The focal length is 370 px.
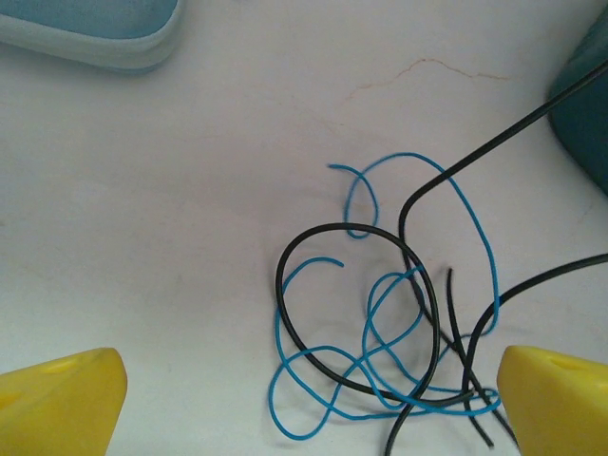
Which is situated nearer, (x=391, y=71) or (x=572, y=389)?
(x=572, y=389)

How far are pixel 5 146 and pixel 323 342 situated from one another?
0.166 meters

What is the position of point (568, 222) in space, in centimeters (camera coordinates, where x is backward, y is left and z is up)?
(-25.0, -17.8, 0.3)

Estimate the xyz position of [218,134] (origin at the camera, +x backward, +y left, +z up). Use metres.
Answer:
(-0.187, 0.043, 0.047)

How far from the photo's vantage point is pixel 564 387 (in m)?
0.071

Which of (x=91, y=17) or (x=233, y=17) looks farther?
(x=233, y=17)

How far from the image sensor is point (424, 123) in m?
0.228

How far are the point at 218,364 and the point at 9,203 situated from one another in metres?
0.111

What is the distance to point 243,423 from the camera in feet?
0.543

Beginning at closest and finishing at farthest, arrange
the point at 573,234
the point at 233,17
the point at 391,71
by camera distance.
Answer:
the point at 233,17 → the point at 391,71 → the point at 573,234

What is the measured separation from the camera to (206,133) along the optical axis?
18.5 centimetres

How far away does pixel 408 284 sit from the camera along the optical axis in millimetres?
204

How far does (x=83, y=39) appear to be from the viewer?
0.145 metres

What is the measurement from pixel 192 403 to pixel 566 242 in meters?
0.247

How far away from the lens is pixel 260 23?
206mm

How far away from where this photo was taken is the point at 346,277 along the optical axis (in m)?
0.193

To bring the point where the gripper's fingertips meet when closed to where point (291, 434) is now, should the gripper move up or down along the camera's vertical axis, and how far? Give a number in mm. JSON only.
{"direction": "down", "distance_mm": 59}

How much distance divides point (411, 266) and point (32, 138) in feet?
0.631

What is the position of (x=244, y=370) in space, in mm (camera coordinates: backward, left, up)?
(-170, 27, -65)

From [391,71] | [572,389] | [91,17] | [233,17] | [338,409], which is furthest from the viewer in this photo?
[391,71]

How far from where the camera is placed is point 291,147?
0.198m

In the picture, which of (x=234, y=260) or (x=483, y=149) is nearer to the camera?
(x=234, y=260)

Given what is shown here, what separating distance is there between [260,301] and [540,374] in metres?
0.123

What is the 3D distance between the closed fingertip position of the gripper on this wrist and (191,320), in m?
0.090

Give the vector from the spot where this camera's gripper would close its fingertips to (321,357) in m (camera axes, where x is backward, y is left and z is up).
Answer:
(-0.088, -0.007, -0.029)

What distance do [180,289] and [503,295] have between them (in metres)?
0.181

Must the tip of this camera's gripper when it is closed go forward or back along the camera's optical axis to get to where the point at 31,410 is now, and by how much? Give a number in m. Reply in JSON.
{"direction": "back", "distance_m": 0.029}
